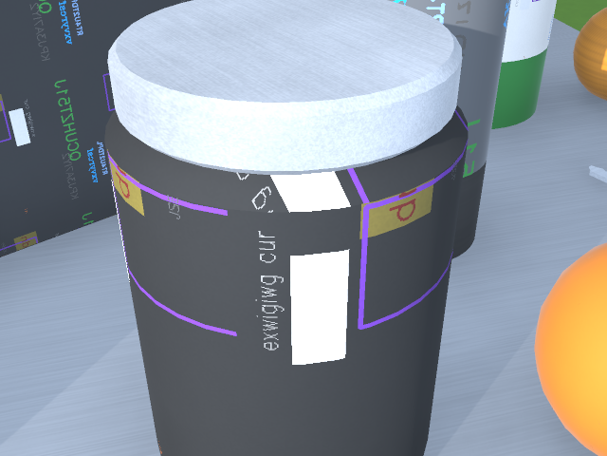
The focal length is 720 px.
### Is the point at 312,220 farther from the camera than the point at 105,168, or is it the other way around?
the point at 105,168

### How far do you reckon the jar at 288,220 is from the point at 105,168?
roughly 20.6 centimetres

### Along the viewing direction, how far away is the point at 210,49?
roughly 15.3 centimetres

